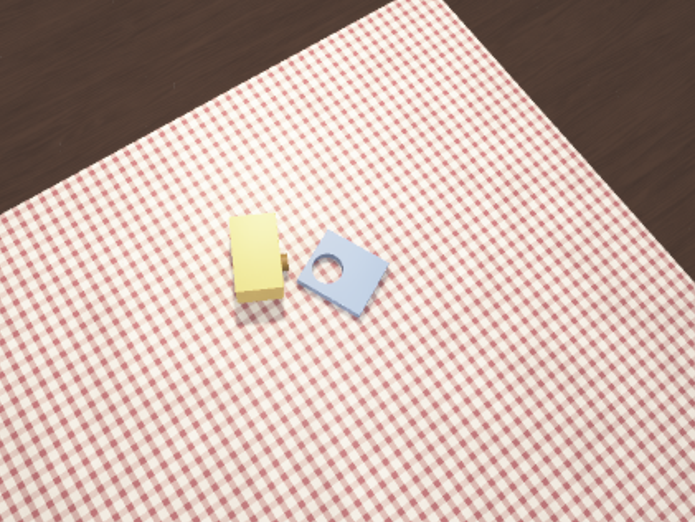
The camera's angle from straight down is 19 deg.
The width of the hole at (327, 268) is 4 cm.
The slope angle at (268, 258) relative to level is 0 deg.
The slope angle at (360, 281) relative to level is 0 deg.
